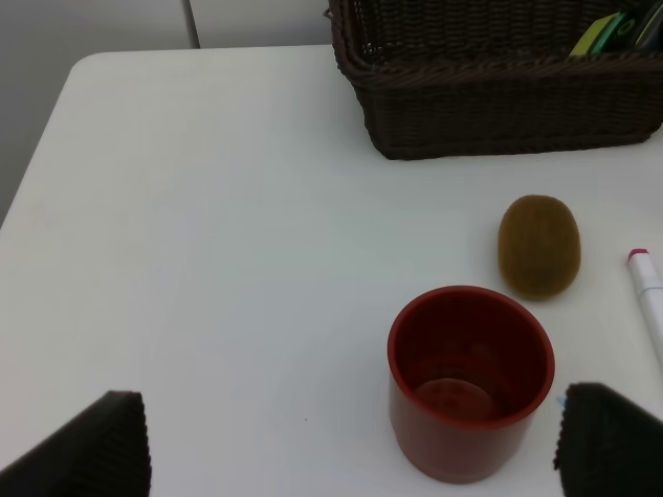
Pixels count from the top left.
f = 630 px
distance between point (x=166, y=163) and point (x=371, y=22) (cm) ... 23.6
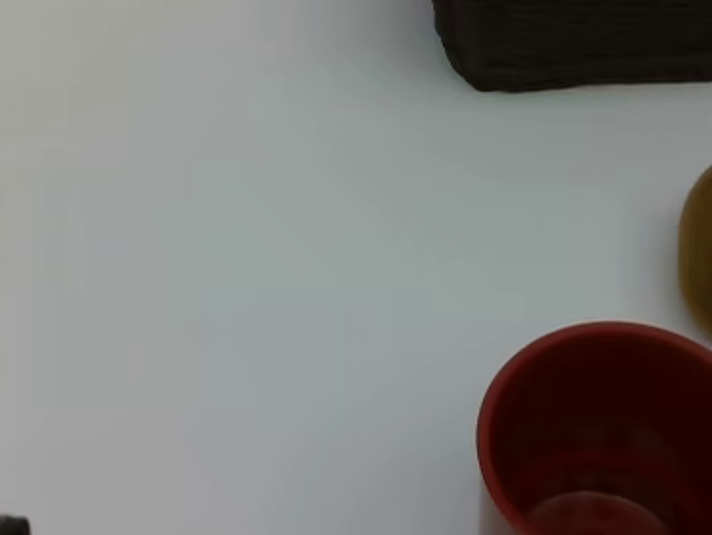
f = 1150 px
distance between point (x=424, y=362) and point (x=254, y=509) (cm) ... 8.9
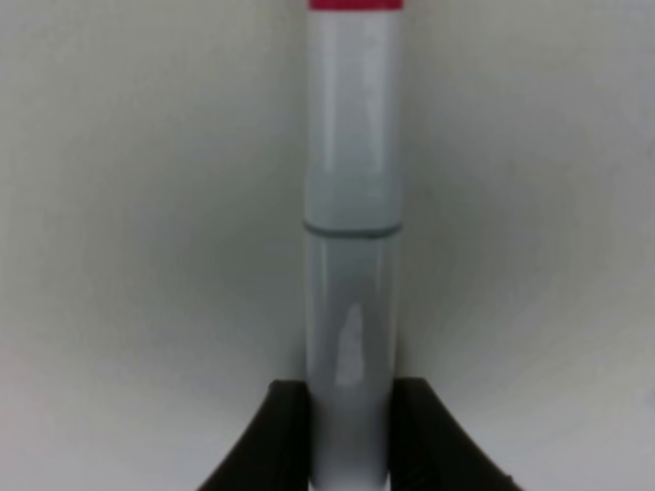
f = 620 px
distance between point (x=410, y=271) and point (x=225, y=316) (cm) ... 3.4
